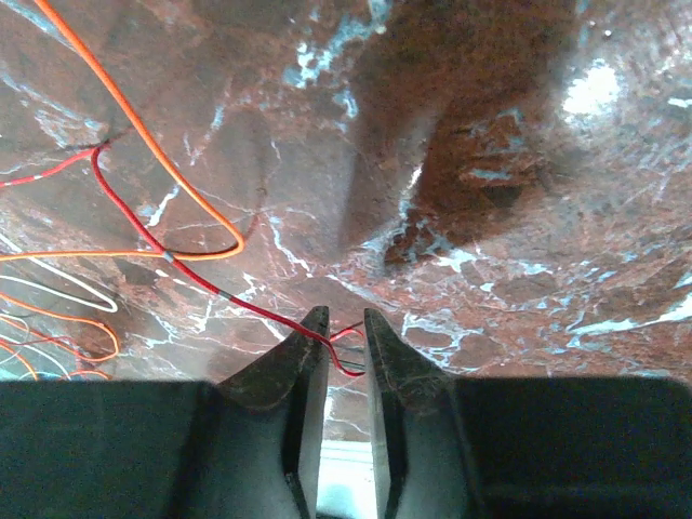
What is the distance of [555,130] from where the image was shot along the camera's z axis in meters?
0.090

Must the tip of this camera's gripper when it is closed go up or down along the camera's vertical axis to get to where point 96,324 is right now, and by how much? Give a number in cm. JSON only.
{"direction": "down", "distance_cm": 2.8}

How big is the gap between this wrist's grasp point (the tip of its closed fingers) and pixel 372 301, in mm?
24

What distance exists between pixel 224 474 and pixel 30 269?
0.294m

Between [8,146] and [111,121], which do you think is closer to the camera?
[111,121]

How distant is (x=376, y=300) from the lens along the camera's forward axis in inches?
6.52

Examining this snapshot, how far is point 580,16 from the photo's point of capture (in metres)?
0.073

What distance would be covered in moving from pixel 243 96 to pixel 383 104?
37 mm

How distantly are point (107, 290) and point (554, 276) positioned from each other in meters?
0.240

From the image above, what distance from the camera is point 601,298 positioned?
4.95 inches

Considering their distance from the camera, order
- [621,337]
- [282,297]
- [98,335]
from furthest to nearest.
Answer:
[98,335] → [282,297] → [621,337]

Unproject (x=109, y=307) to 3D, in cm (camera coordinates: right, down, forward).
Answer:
(-15.5, 2.9, 27.3)

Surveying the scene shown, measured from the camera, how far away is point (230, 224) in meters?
0.154

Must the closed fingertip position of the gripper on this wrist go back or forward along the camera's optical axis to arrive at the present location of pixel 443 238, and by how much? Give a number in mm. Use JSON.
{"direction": "back", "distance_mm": 22}

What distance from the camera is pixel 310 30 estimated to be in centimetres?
9.0

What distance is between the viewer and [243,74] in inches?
4.07

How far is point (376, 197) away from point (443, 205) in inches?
0.76

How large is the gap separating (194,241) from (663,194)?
15.7 centimetres

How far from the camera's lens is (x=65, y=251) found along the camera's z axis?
223mm

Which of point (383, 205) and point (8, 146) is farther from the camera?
point (8, 146)

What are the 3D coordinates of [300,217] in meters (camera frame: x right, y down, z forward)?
(-0.016, -0.015, 0.141)

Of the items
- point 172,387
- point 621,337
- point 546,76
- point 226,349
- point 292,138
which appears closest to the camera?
point 172,387

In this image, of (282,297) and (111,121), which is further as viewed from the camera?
(282,297)

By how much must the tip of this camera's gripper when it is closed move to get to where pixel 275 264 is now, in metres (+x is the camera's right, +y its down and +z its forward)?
(-0.024, -0.017, 0.020)

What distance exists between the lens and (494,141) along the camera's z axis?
0.097 metres

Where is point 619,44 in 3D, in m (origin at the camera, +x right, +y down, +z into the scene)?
(0.048, -0.039, 0.074)
